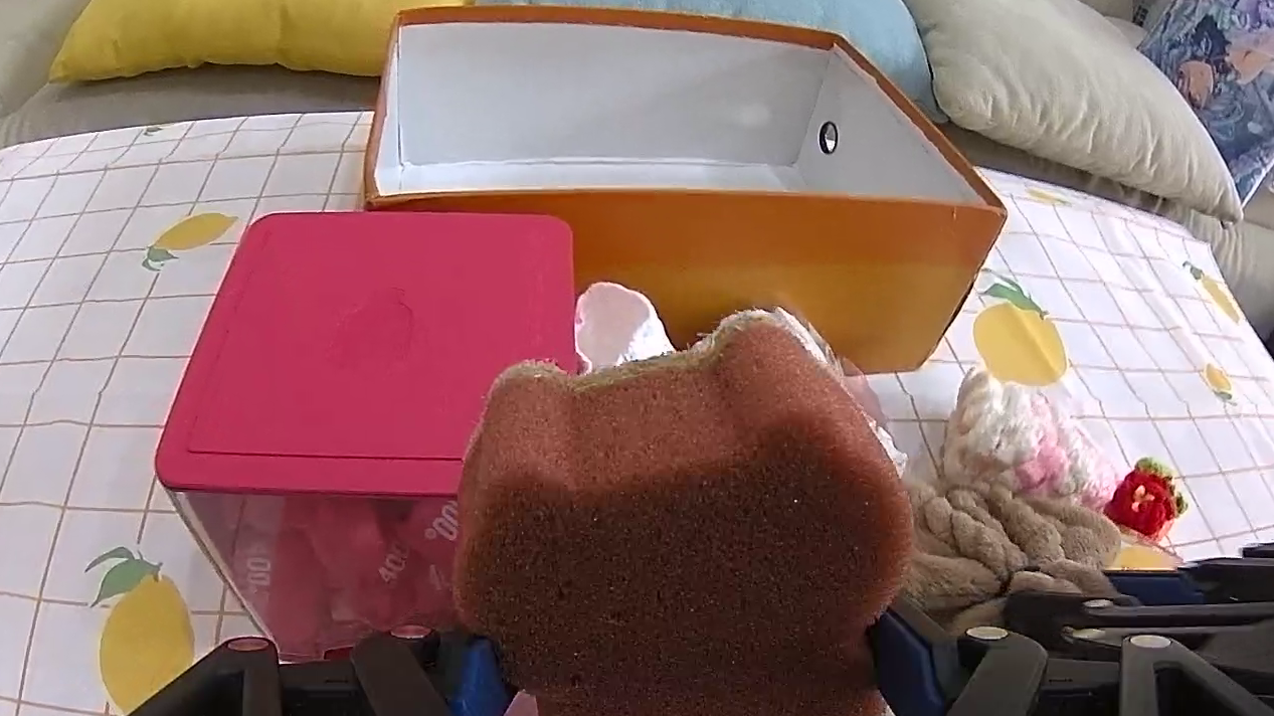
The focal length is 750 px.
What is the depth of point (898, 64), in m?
0.59
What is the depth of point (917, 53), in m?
0.60
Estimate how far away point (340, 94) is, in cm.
50.3
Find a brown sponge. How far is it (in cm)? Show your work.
Pixel: (694, 556)
Opposite edges: (470, 627), (911, 523)
Span in the image = sqrt((911 - 470)^2 + (627 - 523)^2) = 453 px
Real span ≈ 6.7 cm
Distance from the camera = focal length * real span / span in the image = 750 * 6.7 / 453 = 11.1 cm
